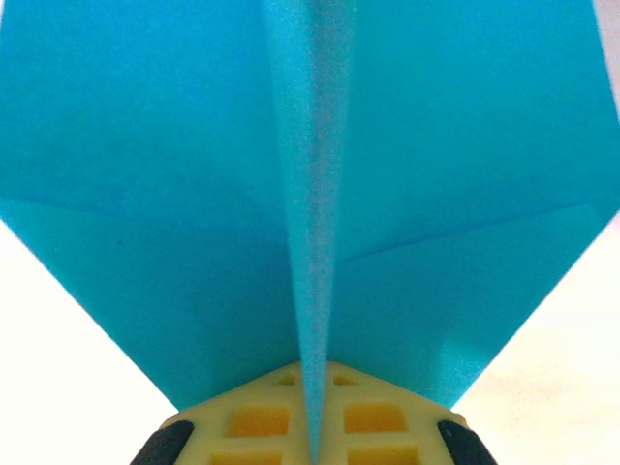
- direct distance pixel (13, 383)–pixel (599, 269) (m): 0.180
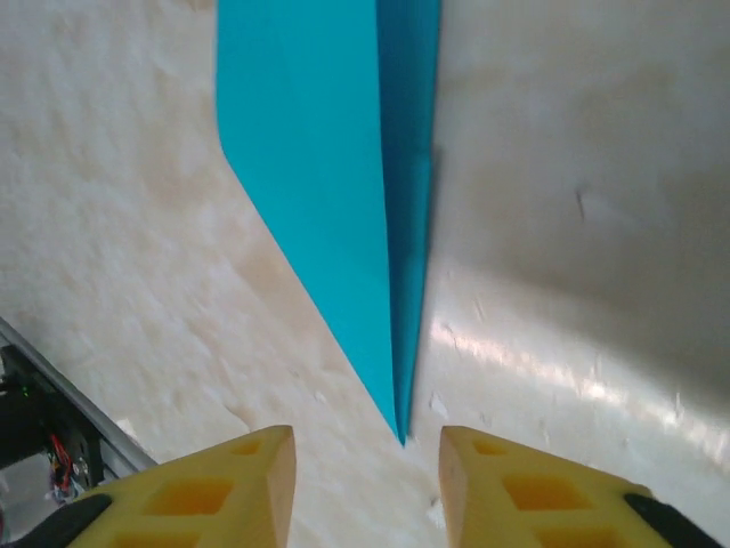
- direct distance pixel (692, 446)–pixel (492, 370) (m): 0.050
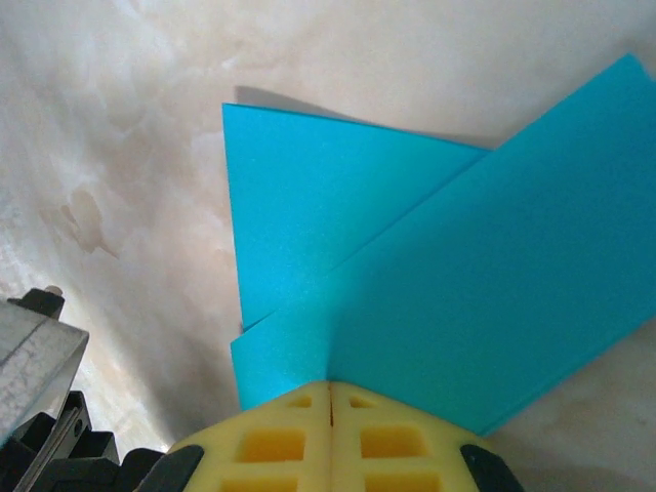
- direct distance pixel (235, 332)–pixel (150, 459) (m): 0.058
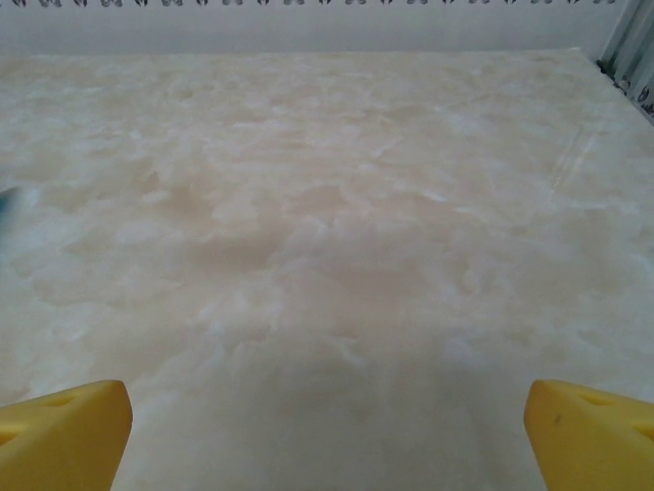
- direct distance pixel (609, 43)–pixel (183, 123) (m): 0.426
